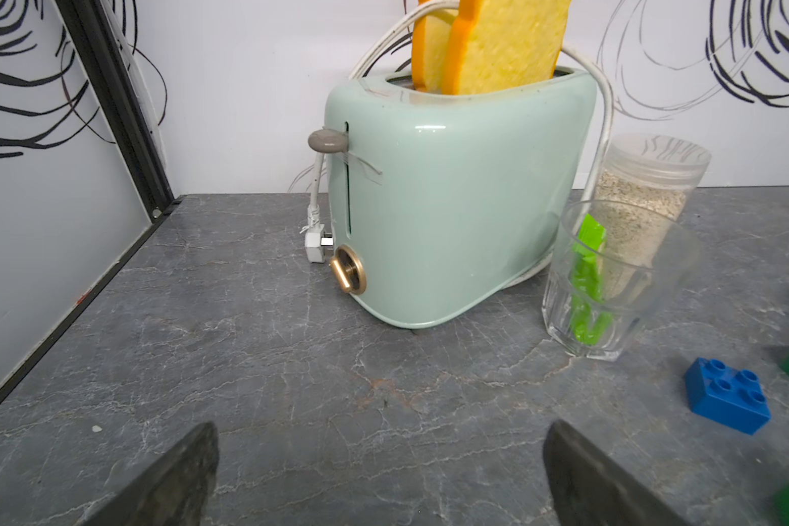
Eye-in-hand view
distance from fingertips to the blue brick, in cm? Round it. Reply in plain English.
About 25 centimeters from the blue brick.
